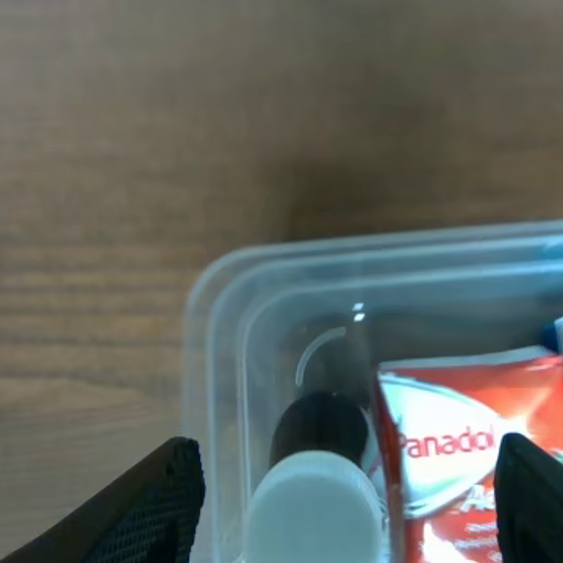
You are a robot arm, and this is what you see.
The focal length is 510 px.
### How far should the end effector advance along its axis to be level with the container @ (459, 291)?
0.13 metres

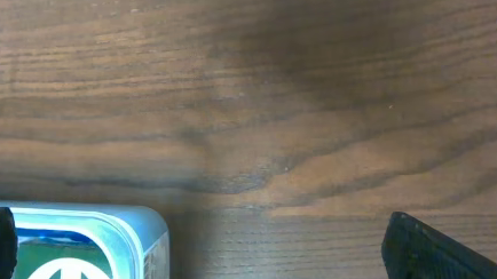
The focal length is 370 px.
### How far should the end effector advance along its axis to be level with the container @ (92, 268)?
0.05 metres

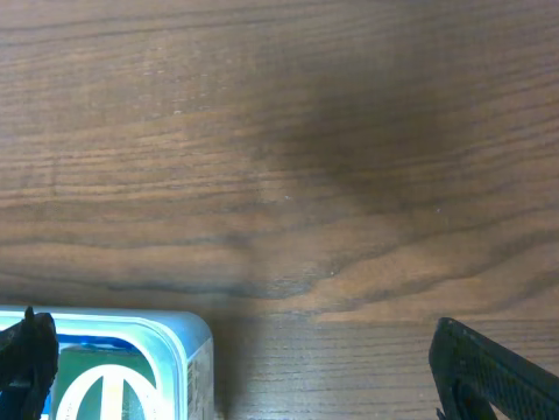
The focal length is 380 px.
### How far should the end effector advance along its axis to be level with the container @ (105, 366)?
0.05 metres

